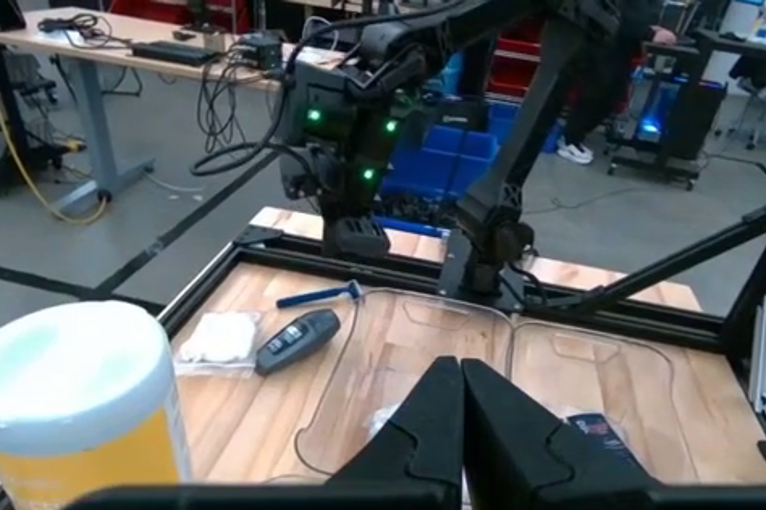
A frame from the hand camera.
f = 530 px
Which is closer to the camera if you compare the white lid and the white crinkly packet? The white lid sits closer.
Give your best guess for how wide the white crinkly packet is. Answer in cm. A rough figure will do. roughly 8 cm
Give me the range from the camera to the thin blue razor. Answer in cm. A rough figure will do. It's roughly 72 cm from the lens.
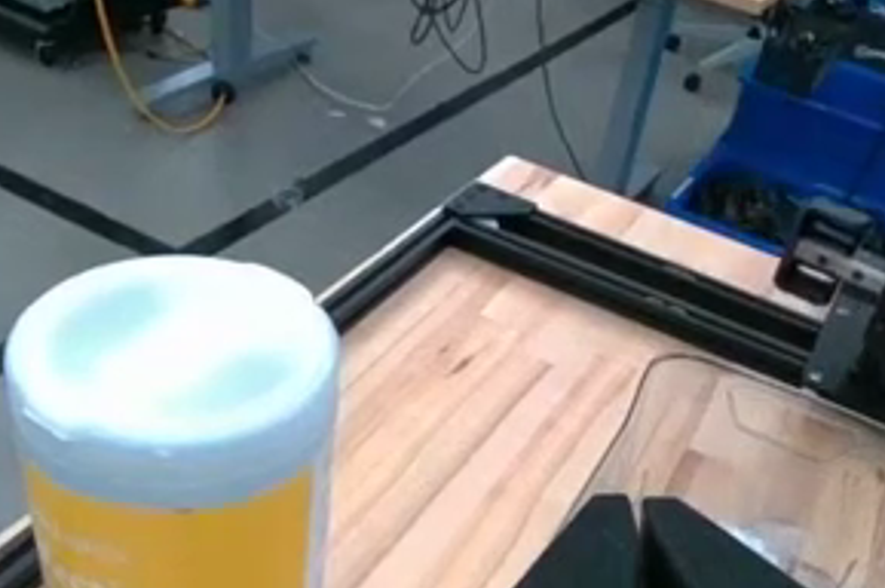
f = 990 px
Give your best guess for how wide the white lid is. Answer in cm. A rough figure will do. roughly 10 cm
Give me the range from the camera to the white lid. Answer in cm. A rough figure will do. It's roughly 32 cm from the lens.
